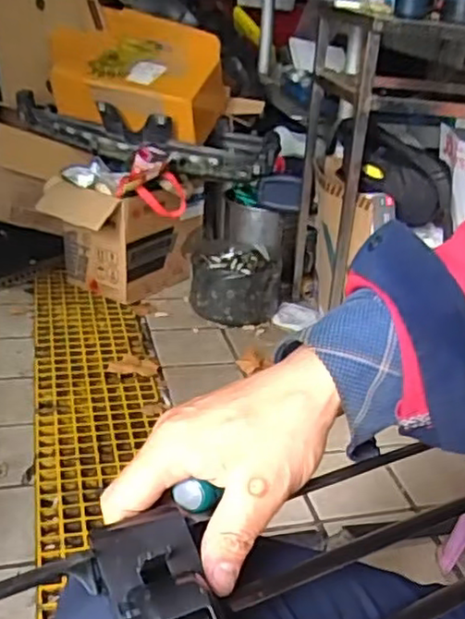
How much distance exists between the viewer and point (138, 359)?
5.809ft

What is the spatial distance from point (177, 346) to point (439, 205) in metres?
0.791

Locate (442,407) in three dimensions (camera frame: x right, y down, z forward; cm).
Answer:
(12.2, 5.8, 36.8)

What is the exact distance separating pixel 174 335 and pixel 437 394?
63.22 inches

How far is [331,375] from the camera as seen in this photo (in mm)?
364

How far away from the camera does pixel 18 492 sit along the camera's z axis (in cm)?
126.4

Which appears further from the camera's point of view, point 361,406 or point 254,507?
point 361,406

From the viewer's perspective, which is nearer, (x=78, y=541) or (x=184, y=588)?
(x=184, y=588)

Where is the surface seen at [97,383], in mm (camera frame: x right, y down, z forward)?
(-332, 197, 1660)

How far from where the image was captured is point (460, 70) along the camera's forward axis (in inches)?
94.01

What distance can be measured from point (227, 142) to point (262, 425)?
2001mm

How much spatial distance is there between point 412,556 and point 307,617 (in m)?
0.912

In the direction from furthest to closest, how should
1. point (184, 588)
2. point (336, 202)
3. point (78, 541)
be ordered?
1. point (336, 202)
2. point (78, 541)
3. point (184, 588)

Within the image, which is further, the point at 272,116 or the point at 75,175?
the point at 272,116

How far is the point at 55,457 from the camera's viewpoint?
1.371 m

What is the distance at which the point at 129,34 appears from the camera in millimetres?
2307

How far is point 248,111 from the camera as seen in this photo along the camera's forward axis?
96.15 inches

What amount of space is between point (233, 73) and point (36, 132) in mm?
697

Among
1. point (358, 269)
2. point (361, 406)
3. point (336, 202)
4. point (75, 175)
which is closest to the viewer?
point (361, 406)

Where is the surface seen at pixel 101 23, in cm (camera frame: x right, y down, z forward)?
(-40.3, -87.5, 235.2)

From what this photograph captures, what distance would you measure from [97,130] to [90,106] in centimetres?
7.0

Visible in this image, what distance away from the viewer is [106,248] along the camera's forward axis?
2114 millimetres

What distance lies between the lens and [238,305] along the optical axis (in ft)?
6.414
